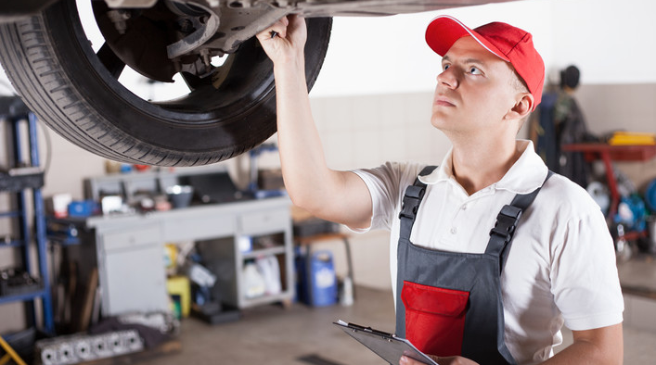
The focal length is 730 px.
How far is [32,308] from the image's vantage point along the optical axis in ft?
16.3

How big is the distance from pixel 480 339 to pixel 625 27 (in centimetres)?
630

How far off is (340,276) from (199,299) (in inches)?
53.4

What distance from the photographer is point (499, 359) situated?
4.92 feet

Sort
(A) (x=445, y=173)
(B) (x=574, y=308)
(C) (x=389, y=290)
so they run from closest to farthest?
(B) (x=574, y=308) → (A) (x=445, y=173) → (C) (x=389, y=290)

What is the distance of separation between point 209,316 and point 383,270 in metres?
2.00

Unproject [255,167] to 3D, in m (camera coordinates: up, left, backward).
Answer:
(0.12, 0.57, -5.72)

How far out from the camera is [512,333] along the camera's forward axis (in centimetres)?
153

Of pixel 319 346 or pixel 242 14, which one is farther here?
pixel 319 346

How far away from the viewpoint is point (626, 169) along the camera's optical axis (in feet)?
23.3

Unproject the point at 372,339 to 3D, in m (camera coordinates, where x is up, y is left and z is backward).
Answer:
(-0.31, -0.09, -1.44)

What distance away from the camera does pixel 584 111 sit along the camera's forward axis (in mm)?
7462

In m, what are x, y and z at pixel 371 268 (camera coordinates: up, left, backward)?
(-0.77, -0.39, -6.57)

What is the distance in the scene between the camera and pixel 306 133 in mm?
1539

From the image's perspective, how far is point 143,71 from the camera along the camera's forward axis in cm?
162

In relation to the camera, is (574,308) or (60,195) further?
(60,195)

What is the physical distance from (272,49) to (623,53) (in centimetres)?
641

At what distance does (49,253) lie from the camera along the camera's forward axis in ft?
17.0

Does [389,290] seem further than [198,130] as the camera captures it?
Yes

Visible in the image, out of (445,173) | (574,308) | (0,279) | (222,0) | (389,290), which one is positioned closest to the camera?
(222,0)

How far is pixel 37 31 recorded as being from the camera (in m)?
1.26

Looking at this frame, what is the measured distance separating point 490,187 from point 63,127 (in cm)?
90

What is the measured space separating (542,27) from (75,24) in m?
7.01
